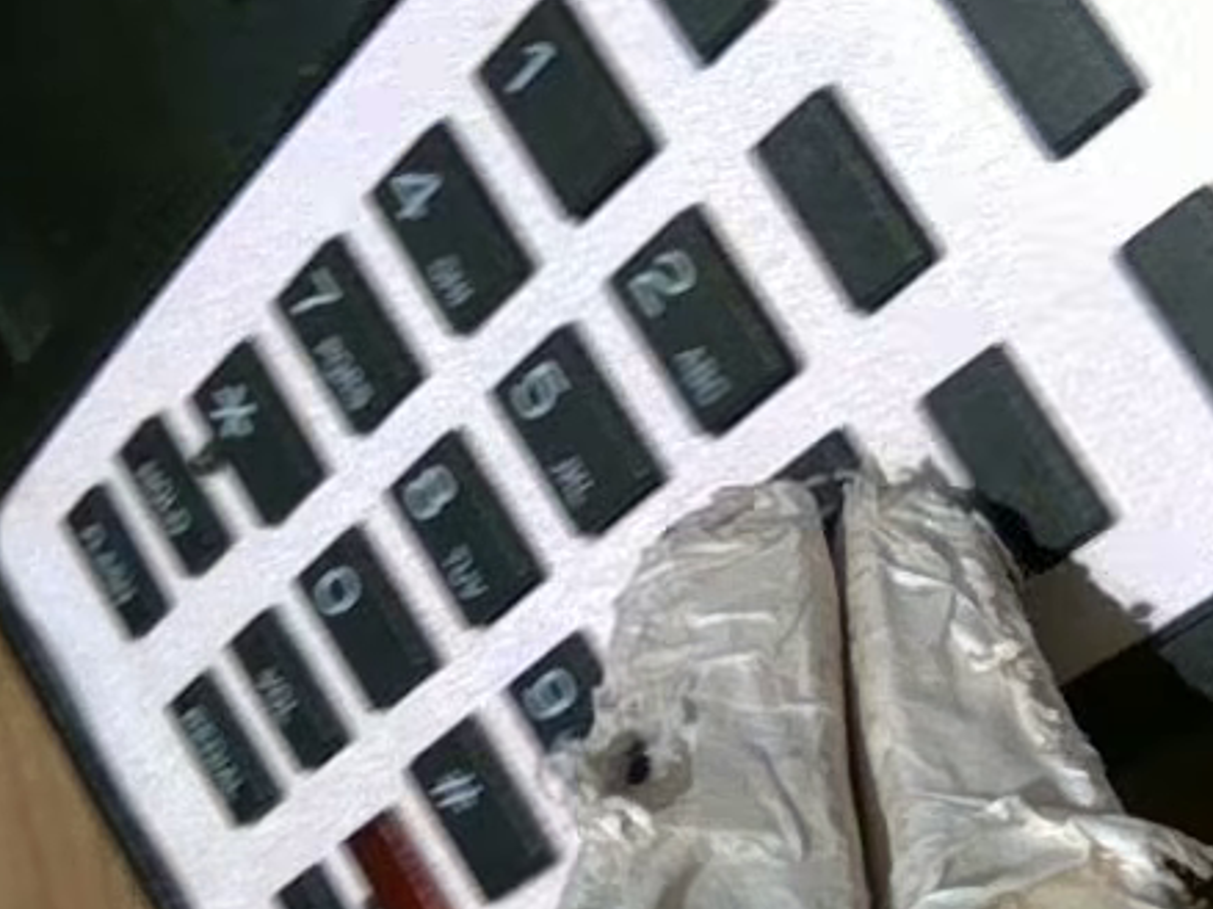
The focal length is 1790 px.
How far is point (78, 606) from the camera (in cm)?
18.5
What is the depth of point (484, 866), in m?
0.159
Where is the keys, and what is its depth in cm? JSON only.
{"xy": [548, 435], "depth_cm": 14.2}
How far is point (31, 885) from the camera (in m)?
0.246
